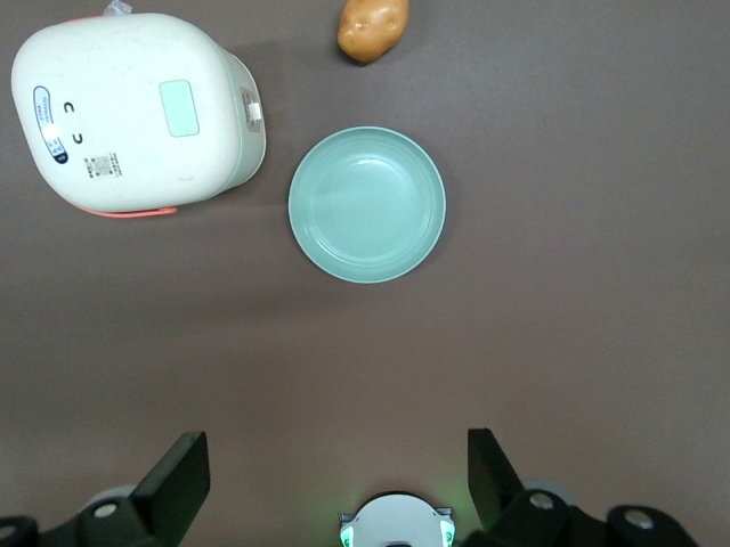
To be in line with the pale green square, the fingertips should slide 6 in to the left.
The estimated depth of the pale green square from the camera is 15 in.
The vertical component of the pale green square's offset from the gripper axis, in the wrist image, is 6 in up.
